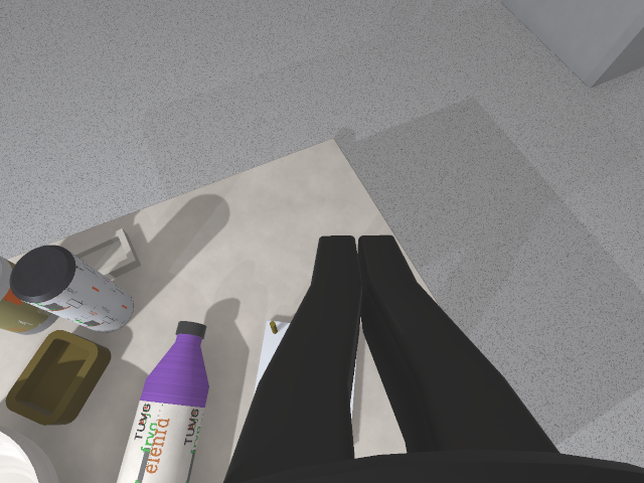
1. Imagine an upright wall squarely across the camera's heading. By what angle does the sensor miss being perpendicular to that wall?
25°
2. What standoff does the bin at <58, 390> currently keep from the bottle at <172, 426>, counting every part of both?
61 mm
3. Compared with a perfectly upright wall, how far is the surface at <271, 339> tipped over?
89°
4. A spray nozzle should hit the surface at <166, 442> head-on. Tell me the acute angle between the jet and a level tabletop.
68°
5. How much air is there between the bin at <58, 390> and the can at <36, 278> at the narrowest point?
11 mm
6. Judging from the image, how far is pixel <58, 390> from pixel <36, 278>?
153 mm
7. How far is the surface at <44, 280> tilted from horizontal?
0°
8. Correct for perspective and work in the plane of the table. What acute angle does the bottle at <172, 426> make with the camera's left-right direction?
84°
